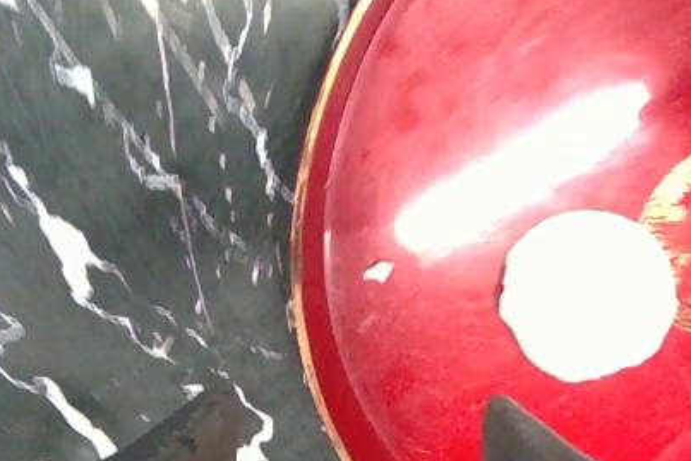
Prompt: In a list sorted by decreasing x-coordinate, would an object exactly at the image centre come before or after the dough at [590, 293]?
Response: after

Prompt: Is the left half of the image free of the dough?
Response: yes

